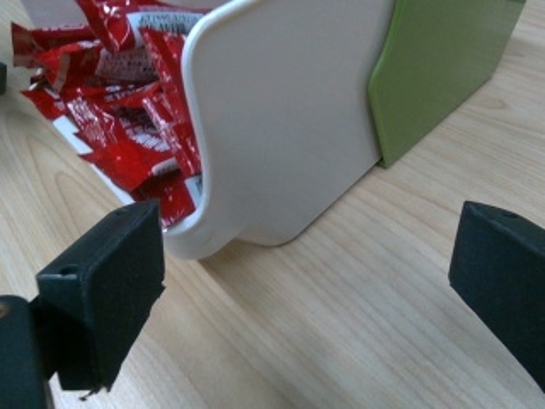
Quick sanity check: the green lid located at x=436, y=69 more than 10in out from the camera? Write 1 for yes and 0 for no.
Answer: 0
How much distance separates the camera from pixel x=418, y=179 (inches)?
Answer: Around 7.6in
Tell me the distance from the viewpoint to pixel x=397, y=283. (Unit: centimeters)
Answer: Around 15.8cm
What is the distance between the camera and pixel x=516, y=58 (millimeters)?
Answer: Around 260mm
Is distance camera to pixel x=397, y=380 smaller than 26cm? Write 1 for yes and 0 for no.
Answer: 1
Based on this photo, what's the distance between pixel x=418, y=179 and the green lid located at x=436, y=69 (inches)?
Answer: Around 2.2in
